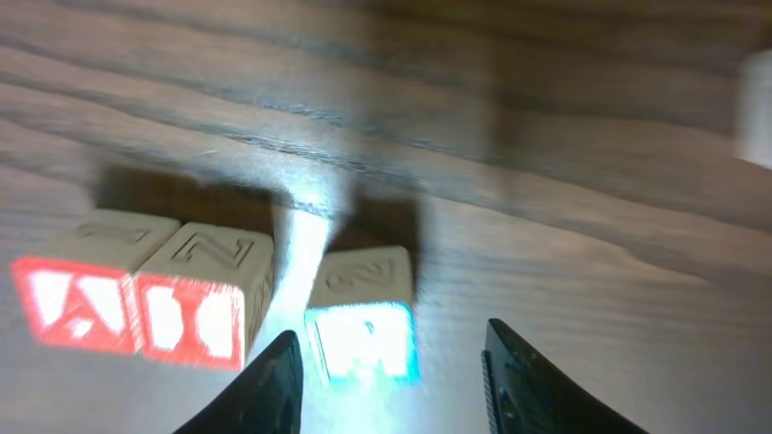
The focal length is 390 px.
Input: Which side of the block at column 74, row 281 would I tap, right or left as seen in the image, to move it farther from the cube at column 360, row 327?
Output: right
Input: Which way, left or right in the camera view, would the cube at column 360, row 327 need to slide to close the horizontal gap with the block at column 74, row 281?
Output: left
